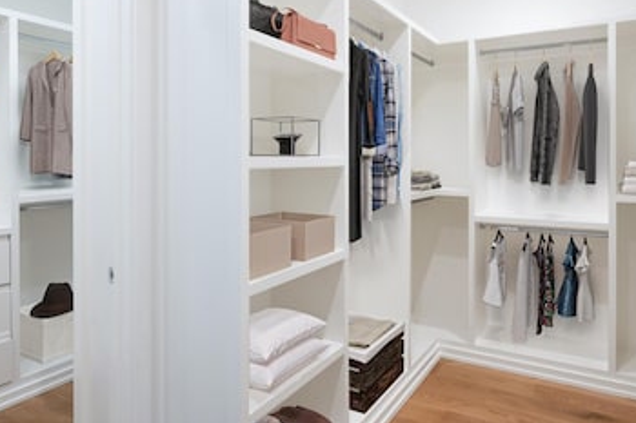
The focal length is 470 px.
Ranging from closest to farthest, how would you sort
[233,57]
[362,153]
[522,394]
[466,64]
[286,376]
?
1. [233,57]
2. [286,376]
3. [362,153]
4. [522,394]
5. [466,64]

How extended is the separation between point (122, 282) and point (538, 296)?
237 centimetres

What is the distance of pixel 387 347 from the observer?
2.38m

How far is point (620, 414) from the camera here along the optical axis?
7.52 feet

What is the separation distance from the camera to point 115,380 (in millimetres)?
1584

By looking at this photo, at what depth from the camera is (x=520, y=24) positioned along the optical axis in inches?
115

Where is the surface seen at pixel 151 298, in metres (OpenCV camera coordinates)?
(-0.52, 0.27, 1.57)

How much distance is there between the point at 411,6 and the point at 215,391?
9.61ft

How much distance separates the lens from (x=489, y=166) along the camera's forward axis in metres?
2.92

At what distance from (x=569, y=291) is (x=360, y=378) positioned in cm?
145

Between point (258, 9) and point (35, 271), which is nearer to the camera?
point (258, 9)

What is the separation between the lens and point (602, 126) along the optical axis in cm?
267

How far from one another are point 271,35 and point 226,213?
62 cm

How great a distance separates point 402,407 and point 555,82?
212 centimetres

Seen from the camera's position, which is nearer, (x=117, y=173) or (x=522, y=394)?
(x=117, y=173)

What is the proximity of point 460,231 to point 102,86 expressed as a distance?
7.98 feet

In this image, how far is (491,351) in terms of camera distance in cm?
285

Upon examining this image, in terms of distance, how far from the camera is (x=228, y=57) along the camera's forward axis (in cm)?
135

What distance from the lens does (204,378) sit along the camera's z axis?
1.51 metres

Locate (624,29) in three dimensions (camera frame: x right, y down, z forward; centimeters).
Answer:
(172, -102, 238)

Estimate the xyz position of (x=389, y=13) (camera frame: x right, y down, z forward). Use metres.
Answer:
(0.36, -0.99, 2.20)

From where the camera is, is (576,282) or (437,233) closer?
(576,282)

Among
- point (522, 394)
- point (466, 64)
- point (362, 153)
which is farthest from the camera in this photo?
point (466, 64)
